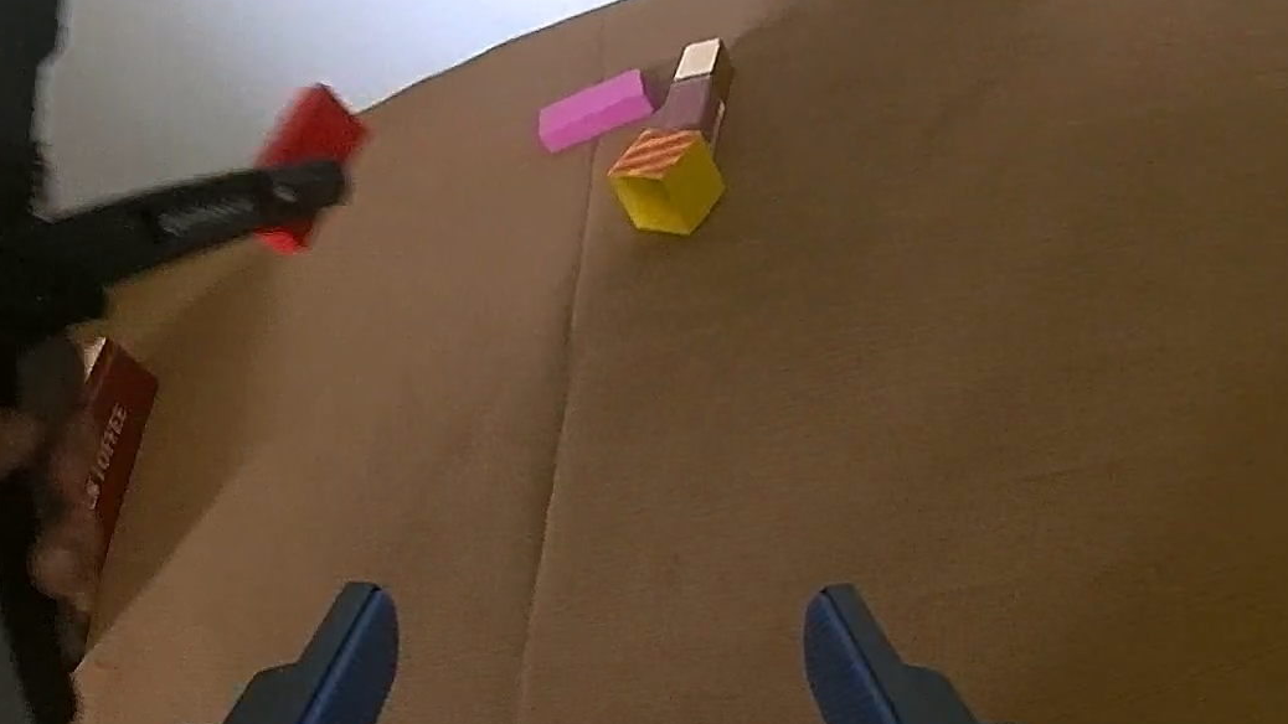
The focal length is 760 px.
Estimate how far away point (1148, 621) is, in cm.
14.1
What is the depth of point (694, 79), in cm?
34.9
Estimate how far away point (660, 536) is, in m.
0.22
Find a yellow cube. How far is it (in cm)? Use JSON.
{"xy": [669, 177], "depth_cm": 29.1}
